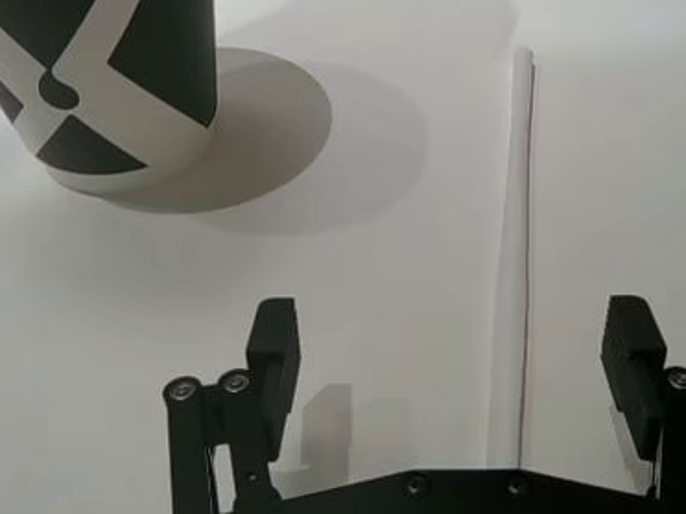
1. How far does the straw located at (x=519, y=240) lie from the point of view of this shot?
Around 0.235 m
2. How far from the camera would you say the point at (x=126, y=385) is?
Around 0.206 m
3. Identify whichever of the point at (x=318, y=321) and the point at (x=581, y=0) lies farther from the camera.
The point at (x=581, y=0)
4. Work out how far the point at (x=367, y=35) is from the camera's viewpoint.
Around 0.314 m
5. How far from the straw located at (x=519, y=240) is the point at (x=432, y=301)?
Around 0.039 m
